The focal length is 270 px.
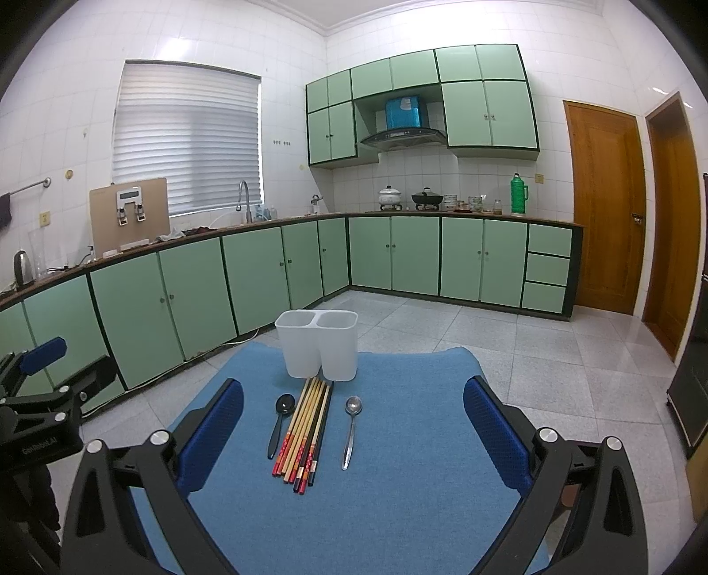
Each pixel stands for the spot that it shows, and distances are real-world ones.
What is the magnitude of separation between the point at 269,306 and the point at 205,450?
6.301 feet

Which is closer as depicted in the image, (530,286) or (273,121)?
(530,286)

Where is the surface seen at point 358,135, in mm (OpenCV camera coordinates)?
(47, -1659, 2364)

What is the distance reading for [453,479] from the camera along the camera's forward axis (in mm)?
281

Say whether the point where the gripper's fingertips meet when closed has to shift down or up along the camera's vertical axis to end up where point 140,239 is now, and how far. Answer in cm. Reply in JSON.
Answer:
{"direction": "up", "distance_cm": 39.9}

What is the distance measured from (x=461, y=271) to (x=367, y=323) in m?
0.90

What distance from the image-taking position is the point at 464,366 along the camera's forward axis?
0.54 meters

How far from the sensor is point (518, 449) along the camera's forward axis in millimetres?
65

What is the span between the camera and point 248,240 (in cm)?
168.0

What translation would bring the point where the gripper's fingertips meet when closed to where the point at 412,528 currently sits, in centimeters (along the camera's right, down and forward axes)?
(6.5, 22.2, 9.2)

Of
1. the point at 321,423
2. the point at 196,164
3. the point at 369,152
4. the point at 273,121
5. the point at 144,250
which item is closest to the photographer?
the point at 321,423

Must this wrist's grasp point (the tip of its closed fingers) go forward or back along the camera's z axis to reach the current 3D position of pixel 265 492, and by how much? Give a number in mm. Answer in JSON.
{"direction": "forward", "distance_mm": 148}

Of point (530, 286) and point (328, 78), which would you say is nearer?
point (530, 286)

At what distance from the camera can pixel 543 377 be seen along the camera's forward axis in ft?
3.76

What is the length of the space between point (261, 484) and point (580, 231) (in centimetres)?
227.0

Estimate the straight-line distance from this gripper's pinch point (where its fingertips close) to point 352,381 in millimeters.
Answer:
405

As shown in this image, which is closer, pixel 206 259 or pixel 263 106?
pixel 206 259

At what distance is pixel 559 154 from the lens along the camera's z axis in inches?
66.08

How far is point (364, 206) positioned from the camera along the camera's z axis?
9.901 feet

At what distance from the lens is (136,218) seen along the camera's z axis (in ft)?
3.82

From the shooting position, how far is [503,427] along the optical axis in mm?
77

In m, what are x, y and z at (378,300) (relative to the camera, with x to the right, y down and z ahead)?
(0.224, -0.007, 2.473)

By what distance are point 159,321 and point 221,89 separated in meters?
2.00

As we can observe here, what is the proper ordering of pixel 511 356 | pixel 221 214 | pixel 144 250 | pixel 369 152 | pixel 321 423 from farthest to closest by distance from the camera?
pixel 369 152
pixel 221 214
pixel 511 356
pixel 144 250
pixel 321 423

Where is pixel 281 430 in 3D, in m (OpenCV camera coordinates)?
(-0.114, 0.203, 0.381)

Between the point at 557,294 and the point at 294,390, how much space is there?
6.870 feet

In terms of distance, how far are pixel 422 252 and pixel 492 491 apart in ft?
7.11
